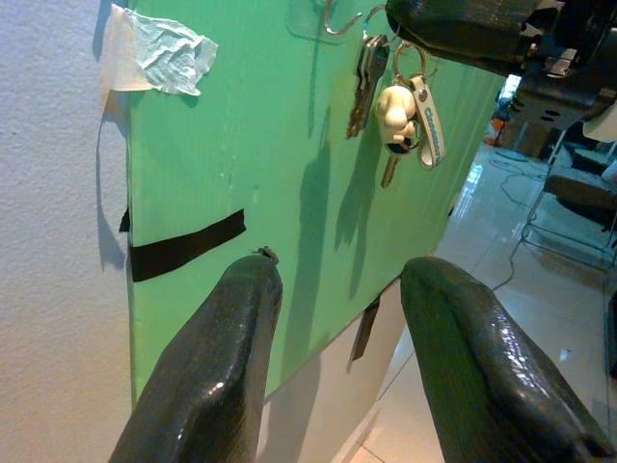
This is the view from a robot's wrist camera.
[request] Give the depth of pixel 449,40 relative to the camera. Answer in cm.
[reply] 17.8 cm
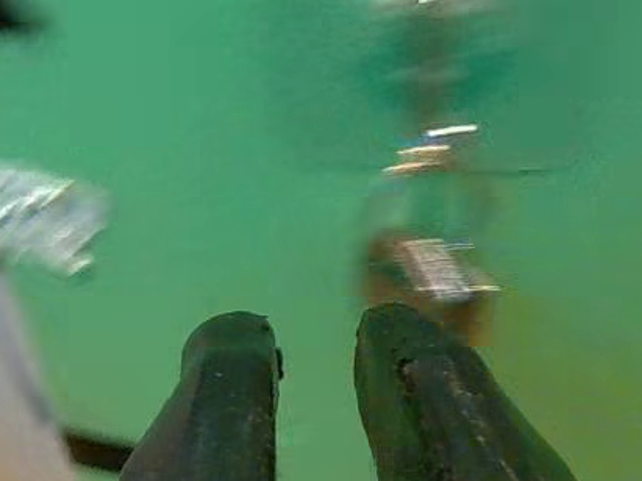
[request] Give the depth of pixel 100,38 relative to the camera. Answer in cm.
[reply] 11.3 cm
